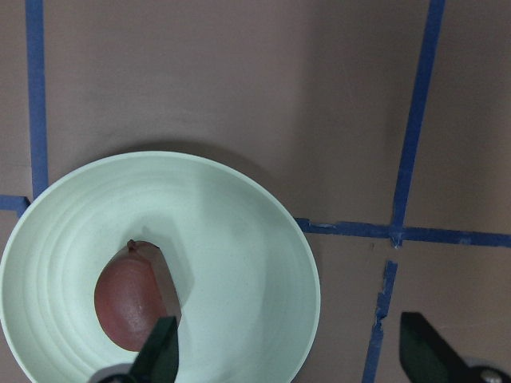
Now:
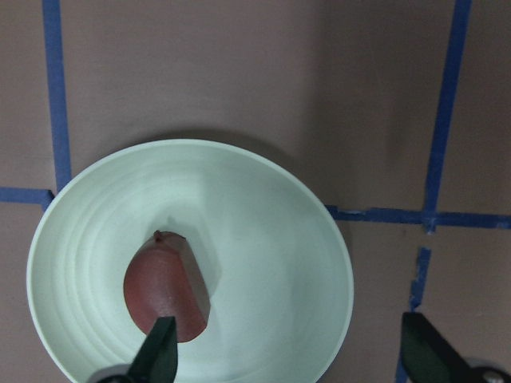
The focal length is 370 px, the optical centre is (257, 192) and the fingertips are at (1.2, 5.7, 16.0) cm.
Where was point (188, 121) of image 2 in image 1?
[166, 133]
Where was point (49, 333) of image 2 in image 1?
[17, 340]
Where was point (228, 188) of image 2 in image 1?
[203, 199]
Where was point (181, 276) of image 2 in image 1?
[152, 286]
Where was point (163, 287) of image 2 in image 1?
[133, 296]
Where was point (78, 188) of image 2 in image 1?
[54, 196]
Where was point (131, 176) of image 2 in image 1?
[107, 186]
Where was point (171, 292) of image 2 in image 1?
[142, 302]
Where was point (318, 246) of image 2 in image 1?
[288, 258]
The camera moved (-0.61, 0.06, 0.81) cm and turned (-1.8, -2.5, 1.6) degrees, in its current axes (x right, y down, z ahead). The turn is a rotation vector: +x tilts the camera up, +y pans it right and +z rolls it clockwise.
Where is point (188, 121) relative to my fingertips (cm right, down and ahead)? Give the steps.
Same point in image 1: (166, 133)
Lens distortion: small
With the camera's turn undone = (166, 133) rotated by (1.8, 2.5, -1.6) degrees = (181, 124)
Disparity in x = 181 - 188 = -7 px, too small to triangulate
Depth by eye ≈ 22.8 cm
Right of the camera = (x - centre x) * depth / focal length = (188 - 257) * 22.8 / 370 = -4.3 cm
Down from the camera = (y - centre y) * depth / focal length = (121 - 192) * 22.8 / 370 = -4.4 cm
Offset = (right, down, depth) - fingertips = (-4.3, -4.4, 22.8) - (1.2, 5.7, 16.0) = (-5.5, -10.1, 6.8) cm
Between the fingers? no
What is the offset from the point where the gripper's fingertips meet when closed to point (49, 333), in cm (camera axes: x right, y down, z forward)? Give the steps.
Same point in image 1: (17, 340)
Lens distortion: small
With the camera's turn undone = (17, 340) rotated by (1.8, 2.5, -1.6) degrees = (46, 329)
Disparity in y = 329 - 333 = -4 px, too small to triangulate
Depth by eye ≈ 23.3 cm
Right of the camera = (x - centre x) * depth / focal length = (49 - 257) * 23.3 / 370 = -13.1 cm
Down from the camera = (y - centre y) * depth / focal length = (333 - 192) * 23.3 / 370 = 8.9 cm
Offset = (right, down, depth) - fingertips = (-13.1, 8.9, 23.3) - (1.2, 5.7, 16.0) = (-14.3, 3.2, 7.3) cm
Between the fingers? no
